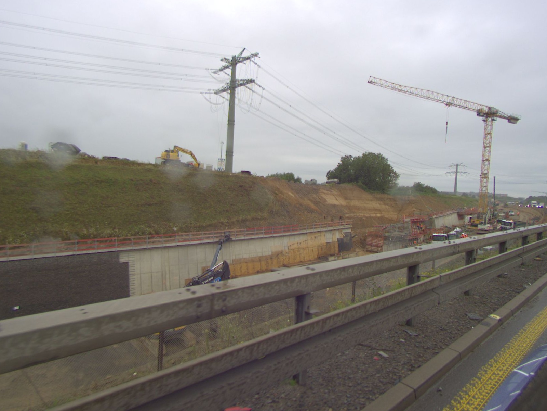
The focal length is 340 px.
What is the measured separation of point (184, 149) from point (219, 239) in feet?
91.1

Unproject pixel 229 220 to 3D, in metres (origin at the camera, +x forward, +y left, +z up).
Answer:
(51.87, 6.84, -2.24)

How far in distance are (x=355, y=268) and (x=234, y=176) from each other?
2803cm

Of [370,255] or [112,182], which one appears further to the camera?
[370,255]

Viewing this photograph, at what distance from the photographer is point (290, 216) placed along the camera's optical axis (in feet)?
202

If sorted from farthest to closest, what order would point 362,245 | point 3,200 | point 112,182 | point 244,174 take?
point 362,245
point 244,174
point 112,182
point 3,200

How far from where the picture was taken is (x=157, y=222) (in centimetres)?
4429

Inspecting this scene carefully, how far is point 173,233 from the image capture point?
40362 millimetres

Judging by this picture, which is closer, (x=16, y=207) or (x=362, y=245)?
(x=16, y=207)

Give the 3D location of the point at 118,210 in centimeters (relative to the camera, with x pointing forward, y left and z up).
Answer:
(4286, 2014, -58)

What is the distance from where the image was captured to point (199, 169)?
214ft

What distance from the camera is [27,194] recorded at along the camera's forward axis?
126 ft

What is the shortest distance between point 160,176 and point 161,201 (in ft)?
23.1

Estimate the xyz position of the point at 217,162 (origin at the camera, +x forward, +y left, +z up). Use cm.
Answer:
(7266, 1207, 903)

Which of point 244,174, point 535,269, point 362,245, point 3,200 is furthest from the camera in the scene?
point 362,245

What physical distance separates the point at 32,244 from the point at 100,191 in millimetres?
14447

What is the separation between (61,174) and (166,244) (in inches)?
711

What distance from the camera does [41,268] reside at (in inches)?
1229

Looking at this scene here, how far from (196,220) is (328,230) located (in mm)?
25397

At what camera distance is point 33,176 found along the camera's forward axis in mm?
40908

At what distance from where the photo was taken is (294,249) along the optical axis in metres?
55.4

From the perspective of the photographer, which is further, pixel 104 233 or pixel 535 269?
pixel 104 233

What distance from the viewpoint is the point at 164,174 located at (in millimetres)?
55008
